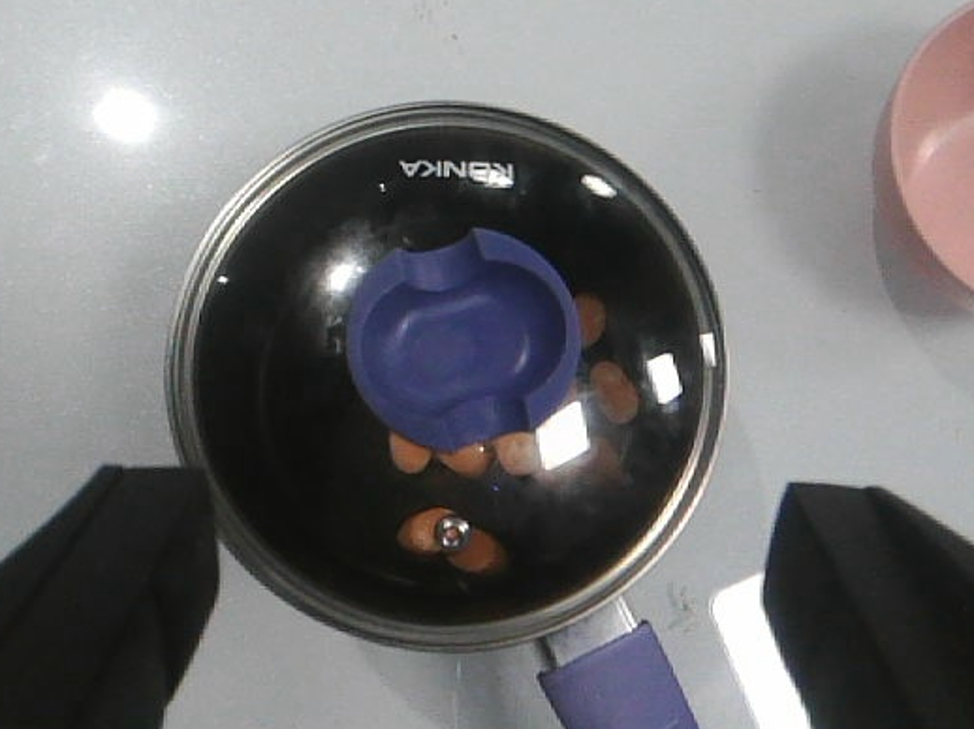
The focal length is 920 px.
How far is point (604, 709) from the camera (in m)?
0.275
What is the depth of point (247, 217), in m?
0.294
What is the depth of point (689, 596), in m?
0.362
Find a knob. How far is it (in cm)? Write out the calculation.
Location: (463, 344)
Edge pixels: (351, 371), (576, 310)
Size in the image = sqrt((576 - 351)^2 + (371 - 310)^2) = 233 px
Physical size: about 6.0 cm
Distance from the camera = focal length * physical size / size in the image = 920 * 6.0 / 233 = 23.7 cm
